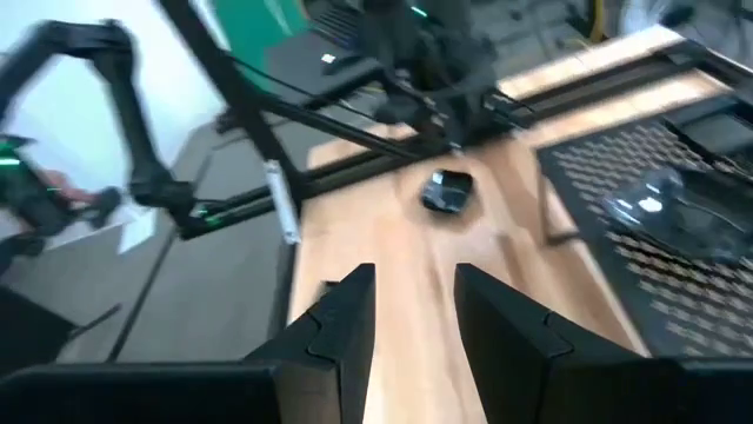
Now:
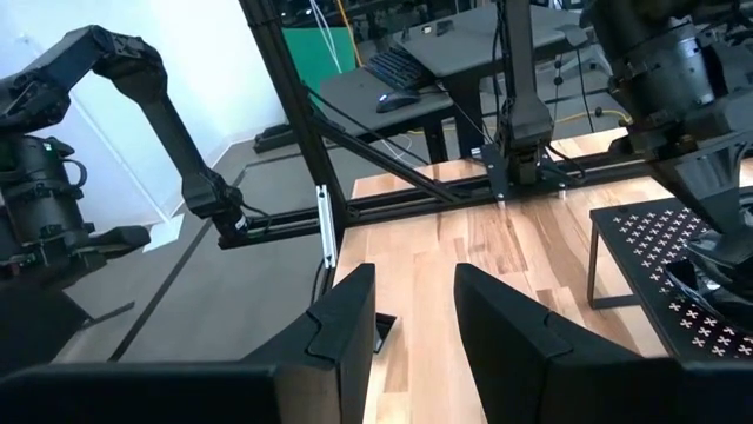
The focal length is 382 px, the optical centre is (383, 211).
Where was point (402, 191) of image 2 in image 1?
[357, 154]
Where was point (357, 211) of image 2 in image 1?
[313, 181]
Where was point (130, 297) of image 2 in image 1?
[114, 299]
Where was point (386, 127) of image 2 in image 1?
[333, 91]
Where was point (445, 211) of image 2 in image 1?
[401, 168]
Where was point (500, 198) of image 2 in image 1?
[454, 147]
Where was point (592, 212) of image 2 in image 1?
[538, 153]
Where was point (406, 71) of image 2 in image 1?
[351, 26]
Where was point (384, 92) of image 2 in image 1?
[329, 52]
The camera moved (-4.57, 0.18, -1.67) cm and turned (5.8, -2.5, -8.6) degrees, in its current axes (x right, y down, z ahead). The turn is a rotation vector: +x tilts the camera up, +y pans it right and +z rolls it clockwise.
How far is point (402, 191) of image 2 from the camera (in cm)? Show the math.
Same point in image 1: (357, 154)
Lens distortion: small
Corrected for the turn = (357, 154) rotated by (-5.8, 2.5, 8.6) degrees = (380, 191)
Disparity in x = 380 − 402 = -22 px
Pixels from centre = 380 − 383 = -3 px
Depth = (focal length × move right − pixels from centre × move ahead) / disparity = (382 × (-4.57) − (-3) × (-1.67)) / (-22) = (-1745.74 − 5.01) / (-22) = -1750.75 / (-22) = 79.6 cm
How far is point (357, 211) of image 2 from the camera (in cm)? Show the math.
Same point in image 1: (313, 181)
Lens distortion: small
Corrected for the turn = (313, 181) rotated by (-5.8, 2.5, 8.6) degrees = (333, 211)
Disparity in x = 333 − 357 = -24 px
Pixels from centre = 333 − 383 = -50 px
Depth = (focal length × move right − pixels from centre × move ahead) / disparity = (382 × (-4.57) − (-50) × (-1.67)) / (-24) = (-1745.74 − 83.5) / (-24) = -1829.24 / (-24) = 76.2 cm
